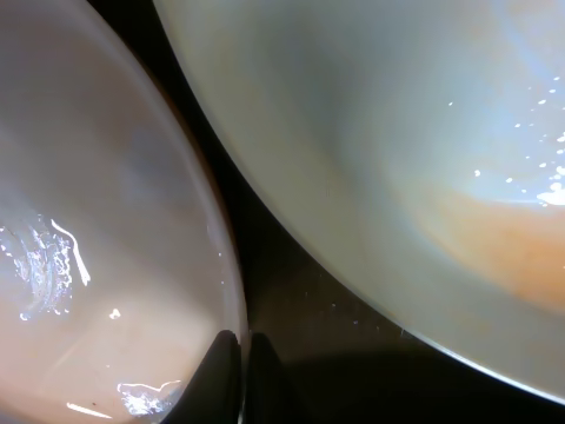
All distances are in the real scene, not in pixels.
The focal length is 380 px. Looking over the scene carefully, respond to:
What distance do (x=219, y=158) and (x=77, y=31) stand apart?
46mm

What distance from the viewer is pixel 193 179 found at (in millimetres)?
94

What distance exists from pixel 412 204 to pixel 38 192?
102 millimetres

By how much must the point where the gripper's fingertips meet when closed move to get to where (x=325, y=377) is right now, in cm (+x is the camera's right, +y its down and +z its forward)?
(2.3, 1.3, 1.7)

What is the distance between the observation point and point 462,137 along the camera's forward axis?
8.2 cm

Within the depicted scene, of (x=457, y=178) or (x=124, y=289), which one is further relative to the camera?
(x=124, y=289)

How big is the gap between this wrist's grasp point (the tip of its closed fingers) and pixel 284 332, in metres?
0.018

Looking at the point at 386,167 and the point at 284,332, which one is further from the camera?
the point at 284,332

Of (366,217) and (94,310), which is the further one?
(94,310)

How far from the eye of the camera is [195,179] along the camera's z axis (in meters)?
0.094

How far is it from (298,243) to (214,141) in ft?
0.105

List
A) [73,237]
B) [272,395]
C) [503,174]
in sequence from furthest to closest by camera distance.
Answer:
[73,237], [503,174], [272,395]

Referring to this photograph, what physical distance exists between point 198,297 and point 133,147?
45mm

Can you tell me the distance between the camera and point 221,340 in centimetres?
8.4

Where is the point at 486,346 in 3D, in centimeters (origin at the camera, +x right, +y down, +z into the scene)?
(4.5, 3.0, 9.0)

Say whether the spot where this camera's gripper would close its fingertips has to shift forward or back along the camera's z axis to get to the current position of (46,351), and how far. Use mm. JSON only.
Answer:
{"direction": "forward", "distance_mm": 33}

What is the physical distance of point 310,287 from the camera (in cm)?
10.2

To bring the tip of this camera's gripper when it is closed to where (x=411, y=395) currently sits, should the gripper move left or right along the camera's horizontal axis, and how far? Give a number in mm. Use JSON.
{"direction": "right", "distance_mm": 45}

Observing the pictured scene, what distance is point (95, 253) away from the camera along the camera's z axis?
0.355 ft

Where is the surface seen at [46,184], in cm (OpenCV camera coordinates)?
(-6.8, -0.8, 10.4)

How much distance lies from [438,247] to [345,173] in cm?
2.7

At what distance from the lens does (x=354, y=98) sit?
0.082 m

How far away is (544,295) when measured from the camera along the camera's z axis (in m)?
0.090

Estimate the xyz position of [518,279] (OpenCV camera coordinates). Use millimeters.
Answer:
(52, 15, 90)

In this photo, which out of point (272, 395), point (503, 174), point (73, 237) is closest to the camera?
point (272, 395)

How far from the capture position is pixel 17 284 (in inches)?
4.67

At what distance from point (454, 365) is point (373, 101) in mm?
69
